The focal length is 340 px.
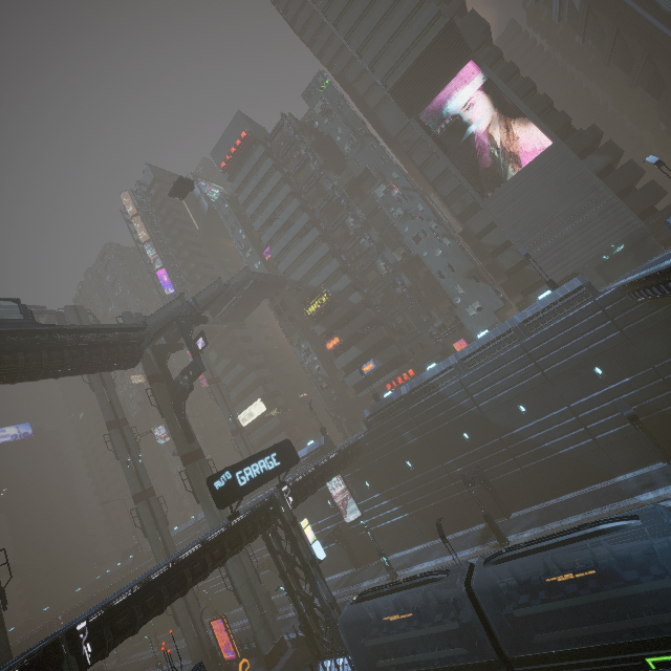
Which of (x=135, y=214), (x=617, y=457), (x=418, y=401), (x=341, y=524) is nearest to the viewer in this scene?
(x=617, y=457)

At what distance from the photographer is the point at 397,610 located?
18.0m

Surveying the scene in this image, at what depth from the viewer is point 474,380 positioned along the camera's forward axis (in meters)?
30.2

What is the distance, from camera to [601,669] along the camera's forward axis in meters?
12.0

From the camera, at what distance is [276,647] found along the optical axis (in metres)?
28.8

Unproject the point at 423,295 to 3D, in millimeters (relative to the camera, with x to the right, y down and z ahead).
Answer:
(12378, -5707, 47438)

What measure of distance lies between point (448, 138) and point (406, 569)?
63057mm

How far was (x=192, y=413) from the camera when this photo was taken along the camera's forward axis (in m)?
78.1

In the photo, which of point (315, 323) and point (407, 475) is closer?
point (407, 475)

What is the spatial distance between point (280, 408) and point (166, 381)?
1089 inches

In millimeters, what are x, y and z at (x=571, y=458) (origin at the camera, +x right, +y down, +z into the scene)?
(18828, 9811, 26719)

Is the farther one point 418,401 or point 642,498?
point 418,401

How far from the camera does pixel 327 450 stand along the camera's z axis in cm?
3988

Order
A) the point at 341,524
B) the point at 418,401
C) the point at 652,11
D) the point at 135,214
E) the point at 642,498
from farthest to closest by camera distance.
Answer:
the point at 135,214
the point at 652,11
the point at 341,524
the point at 418,401
the point at 642,498

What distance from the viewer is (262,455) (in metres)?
23.6

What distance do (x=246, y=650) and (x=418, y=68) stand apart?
64932 millimetres

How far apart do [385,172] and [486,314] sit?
2393cm

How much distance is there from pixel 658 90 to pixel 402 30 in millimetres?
41731

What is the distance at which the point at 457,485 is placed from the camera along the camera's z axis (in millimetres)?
31406

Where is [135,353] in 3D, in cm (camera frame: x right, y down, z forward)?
(-1768, 162, 2970)

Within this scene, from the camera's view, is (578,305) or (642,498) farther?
(578,305)

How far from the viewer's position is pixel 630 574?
12.1m

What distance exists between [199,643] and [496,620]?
33902 millimetres
